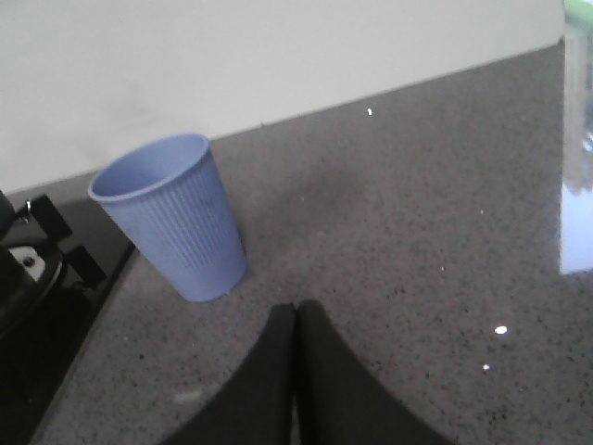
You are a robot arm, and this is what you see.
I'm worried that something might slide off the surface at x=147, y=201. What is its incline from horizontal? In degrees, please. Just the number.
80

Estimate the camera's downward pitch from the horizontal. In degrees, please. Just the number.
34

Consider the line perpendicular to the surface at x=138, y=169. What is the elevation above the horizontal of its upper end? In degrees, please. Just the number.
26

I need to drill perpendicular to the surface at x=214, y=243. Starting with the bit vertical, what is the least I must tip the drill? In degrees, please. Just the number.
81

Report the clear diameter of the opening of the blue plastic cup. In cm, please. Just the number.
7.6

